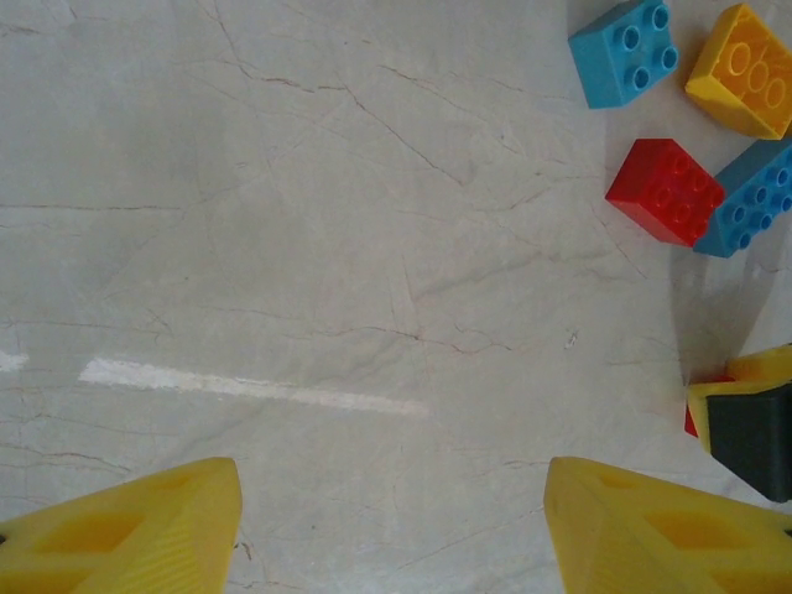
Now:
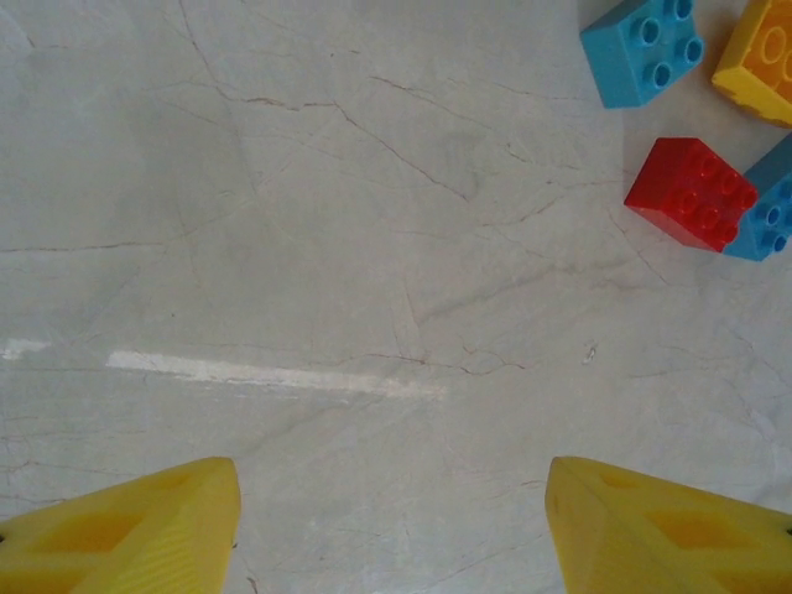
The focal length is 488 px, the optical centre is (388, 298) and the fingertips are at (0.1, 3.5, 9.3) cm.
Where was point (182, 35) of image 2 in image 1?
[211, 15]
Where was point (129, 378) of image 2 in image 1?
[141, 336]
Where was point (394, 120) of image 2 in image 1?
[399, 107]
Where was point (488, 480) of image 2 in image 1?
[474, 458]
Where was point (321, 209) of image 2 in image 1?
[329, 186]
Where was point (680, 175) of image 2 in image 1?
[656, 171]
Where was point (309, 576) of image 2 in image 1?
[301, 544]
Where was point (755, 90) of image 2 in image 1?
[724, 99]
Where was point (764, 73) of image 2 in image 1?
[731, 84]
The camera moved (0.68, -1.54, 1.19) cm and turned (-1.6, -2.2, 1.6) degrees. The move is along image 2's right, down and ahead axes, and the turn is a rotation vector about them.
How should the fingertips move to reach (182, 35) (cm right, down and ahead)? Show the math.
Same point in image 1: (211, 15)
Lens distortion: small
With the camera's turn undone = (211, 15) rotated by (1.6, 2.2, -1.6) degrees = (221, 5)
Shift in x = 221 - 182 = 39 px
Pixels from centre = 221 - 388 = -167 px
Depth = (focal length * move right - pixels from centre * move ahead) / shift = (488 * 0.68 - (-167) * 1.19) / 39 = (331.84 - (-198.73)) / 39 = 530.57 / 39 = 13.6 cm
Right of the camera = (x - centre x) * depth / focal length = (182 - 388) * 13.6 / 488 = -5.7 cm
Down from the camera = (y - centre y) * depth / focal length = (35 - 298) * 13.6 / 488 = -7.3 cm
Offset = (right, down, depth) - fingertips = (-5.7, -7.3, 13.6) - (0.1, 3.5, 9.3) = (-5.8, -10.8, 4.3) cm
Is that point where the fingertips would close? no
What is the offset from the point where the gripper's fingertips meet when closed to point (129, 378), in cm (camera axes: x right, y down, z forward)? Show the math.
Same point in image 1: (141, 336)
Lens distortion: small
With the camera's turn undone = (141, 336) rotated by (1.6, 2.2, -1.6) degrees = (165, 328)
Shift in y = 328 - 378 = -50 px
Pixels from centre = 328 - 298 = 30 px
Depth = (focal length * move down - pixels from centre * move ahead) / shift = (488 * (-1.54) - 30 * 1.19) / (-50) = (-751.52 - 35.7) / (-50) = -787.22 / (-50) = 15.7 cm
Right of the camera = (x - centre x) * depth / focal length = (129 - 388) * 15.7 / 488 = -8.3 cm
Down from the camera = (y - centre y) * depth / focal length = (378 - 298) * 15.7 / 488 = 2.6 cm
Offset = (right, down, depth) - fingertips = (-8.3, 2.6, 15.7) - (0.1, 3.5, 9.3) = (-8.4, -0.9, 6.4) cm
Is that point where the fingertips would close? no
